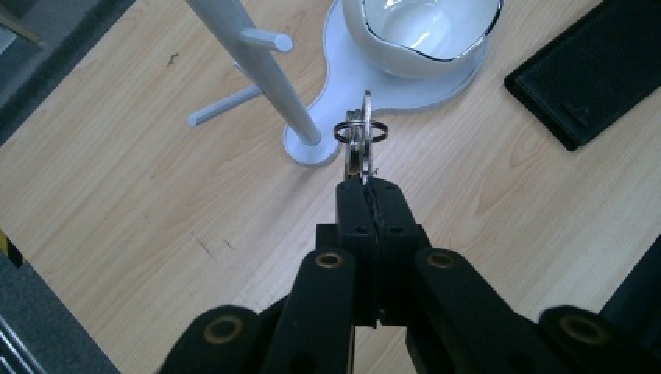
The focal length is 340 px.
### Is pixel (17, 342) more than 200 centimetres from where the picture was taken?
no

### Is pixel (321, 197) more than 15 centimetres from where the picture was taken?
yes

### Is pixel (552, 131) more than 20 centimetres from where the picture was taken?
yes

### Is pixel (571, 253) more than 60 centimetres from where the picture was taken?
no

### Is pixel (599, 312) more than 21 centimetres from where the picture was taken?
yes

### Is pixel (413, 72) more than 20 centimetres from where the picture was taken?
yes

